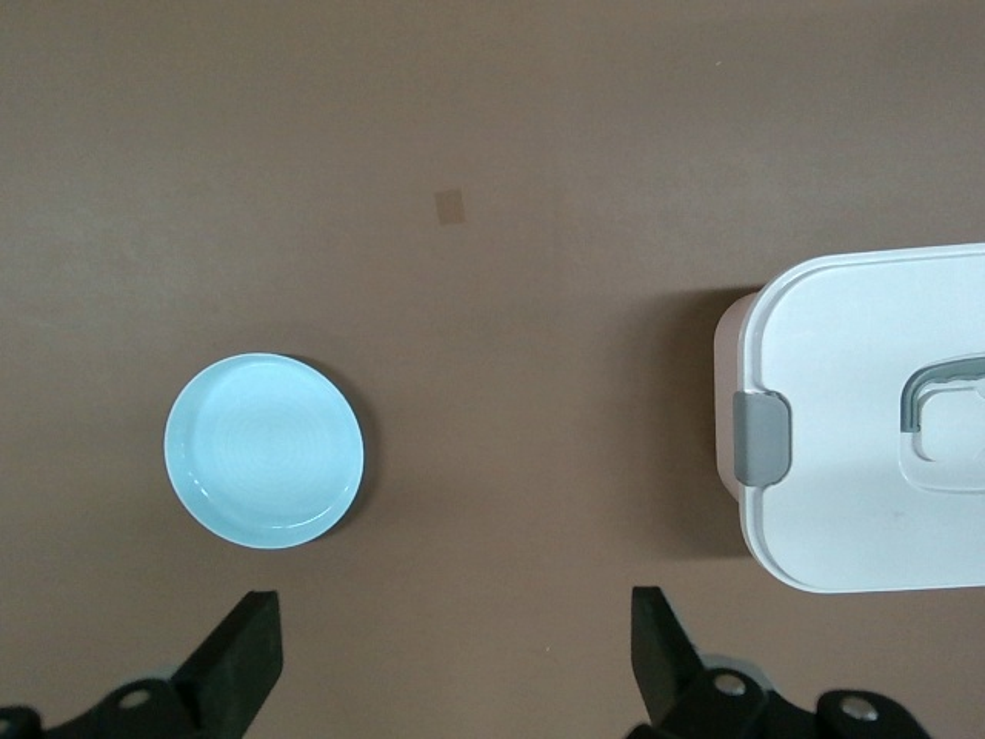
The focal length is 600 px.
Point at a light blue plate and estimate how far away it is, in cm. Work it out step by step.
Location: (262, 434)
Endpoints: (165, 451), (362, 451)
Span in pixels = 362 − 165 = 197 px
True span ≈ 18.7 cm
Depth = focal length × true span / span in pixels = 600 × 18.7 / 197 = 57.0 cm
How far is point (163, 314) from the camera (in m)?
0.553
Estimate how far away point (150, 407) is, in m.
0.565
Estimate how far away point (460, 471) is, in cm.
56.6
